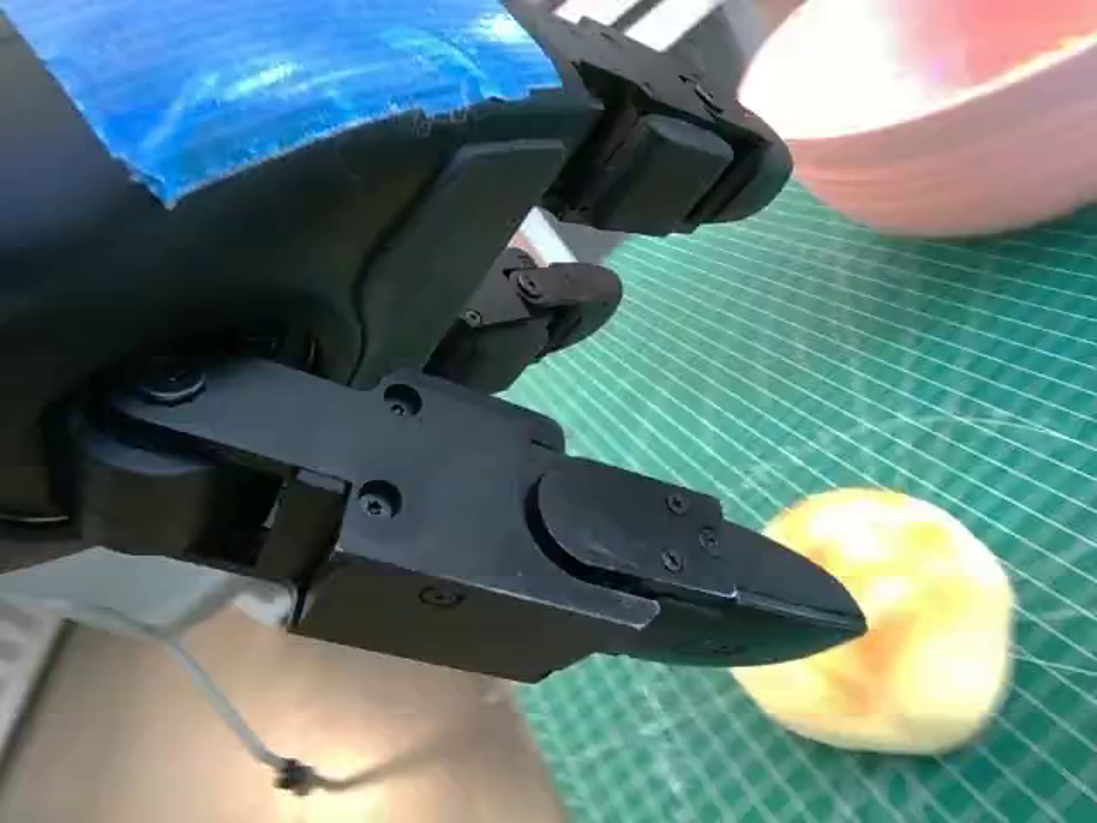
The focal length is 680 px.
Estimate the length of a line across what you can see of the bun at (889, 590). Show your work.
Physical span ~ 7.1 cm
Endpoints: (853, 749), (912, 495)
Span in pixels = sqrt((912 - 853)**2 + (749 - 495)**2) = 261 px
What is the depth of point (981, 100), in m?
0.213
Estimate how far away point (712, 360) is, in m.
0.348
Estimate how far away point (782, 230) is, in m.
0.387
